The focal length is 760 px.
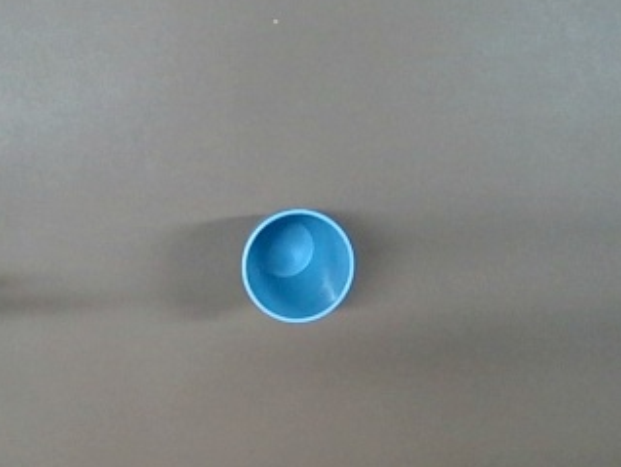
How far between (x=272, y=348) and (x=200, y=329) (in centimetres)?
6.4

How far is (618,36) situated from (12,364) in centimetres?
56.3

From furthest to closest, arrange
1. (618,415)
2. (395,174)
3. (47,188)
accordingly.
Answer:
(618,415) > (395,174) > (47,188)

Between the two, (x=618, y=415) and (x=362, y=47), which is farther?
(x=618, y=415)

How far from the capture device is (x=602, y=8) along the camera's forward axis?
651 millimetres

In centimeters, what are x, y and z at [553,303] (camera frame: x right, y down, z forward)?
(20.3, 6.1, 67.2)

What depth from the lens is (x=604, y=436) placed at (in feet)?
2.27

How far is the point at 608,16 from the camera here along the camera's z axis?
0.65 meters

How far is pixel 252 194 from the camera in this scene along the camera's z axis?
629mm

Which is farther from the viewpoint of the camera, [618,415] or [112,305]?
[618,415]

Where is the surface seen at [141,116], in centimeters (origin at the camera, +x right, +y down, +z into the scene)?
(-13.8, -9.5, 61.0)

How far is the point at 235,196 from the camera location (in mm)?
627

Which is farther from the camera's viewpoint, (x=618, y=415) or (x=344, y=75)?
(x=618, y=415)

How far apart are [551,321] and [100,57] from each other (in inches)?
17.14

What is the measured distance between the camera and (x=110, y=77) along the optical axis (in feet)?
1.98

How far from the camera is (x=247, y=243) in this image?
2.074ft

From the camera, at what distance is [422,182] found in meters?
0.65

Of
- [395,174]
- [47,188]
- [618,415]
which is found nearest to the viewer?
[47,188]

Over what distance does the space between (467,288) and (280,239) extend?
166 millimetres

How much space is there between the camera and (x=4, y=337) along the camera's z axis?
611 mm

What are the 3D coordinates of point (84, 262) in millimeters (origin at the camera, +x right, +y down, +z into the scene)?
(-189, 24, 615)

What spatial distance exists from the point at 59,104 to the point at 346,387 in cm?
33.8

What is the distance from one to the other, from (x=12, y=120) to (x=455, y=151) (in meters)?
0.36
